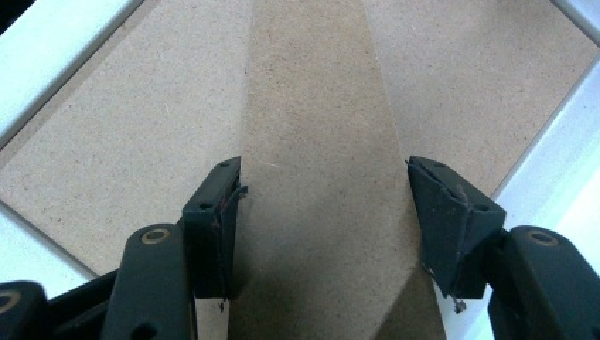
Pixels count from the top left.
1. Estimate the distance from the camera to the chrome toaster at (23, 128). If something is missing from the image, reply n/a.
n/a
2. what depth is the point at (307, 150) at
Approximately 4 inches.
